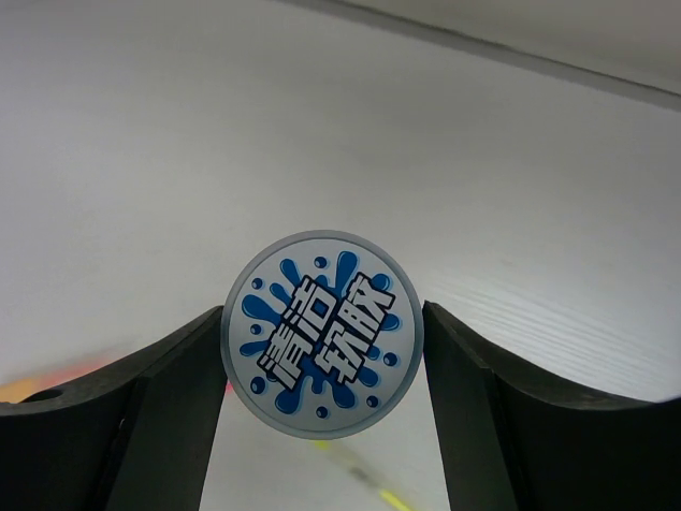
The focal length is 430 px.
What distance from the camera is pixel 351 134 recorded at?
37.7 centimetres

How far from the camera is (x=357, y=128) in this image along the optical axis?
0.38 m

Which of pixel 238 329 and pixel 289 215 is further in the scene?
pixel 289 215

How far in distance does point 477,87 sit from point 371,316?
0.32 m

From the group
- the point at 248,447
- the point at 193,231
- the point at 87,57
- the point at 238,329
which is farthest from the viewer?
the point at 87,57

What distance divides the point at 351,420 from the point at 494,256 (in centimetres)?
24.5

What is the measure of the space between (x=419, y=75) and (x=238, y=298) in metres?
0.33

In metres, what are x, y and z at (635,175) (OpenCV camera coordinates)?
(0.237, -0.064, 0.336)

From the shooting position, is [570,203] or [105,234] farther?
[105,234]

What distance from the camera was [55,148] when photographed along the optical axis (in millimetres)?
410

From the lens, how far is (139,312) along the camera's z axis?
352 millimetres

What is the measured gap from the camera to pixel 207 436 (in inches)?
4.61

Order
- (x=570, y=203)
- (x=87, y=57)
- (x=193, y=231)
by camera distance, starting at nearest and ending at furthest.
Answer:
1. (x=570, y=203)
2. (x=193, y=231)
3. (x=87, y=57)

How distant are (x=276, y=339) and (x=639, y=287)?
30.5 centimetres

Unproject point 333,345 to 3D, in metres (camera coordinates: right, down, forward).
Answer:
(-0.002, 0.027, 0.125)

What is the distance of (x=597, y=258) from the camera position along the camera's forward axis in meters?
0.32

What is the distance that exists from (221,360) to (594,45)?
403 millimetres

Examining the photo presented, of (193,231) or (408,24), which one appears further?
(408,24)

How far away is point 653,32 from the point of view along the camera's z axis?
32.6 cm

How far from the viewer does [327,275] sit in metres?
0.13

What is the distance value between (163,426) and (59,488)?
29 mm

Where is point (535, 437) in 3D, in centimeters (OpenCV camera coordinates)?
(2.8, 2.6, 6.0)

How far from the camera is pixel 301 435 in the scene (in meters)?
0.12
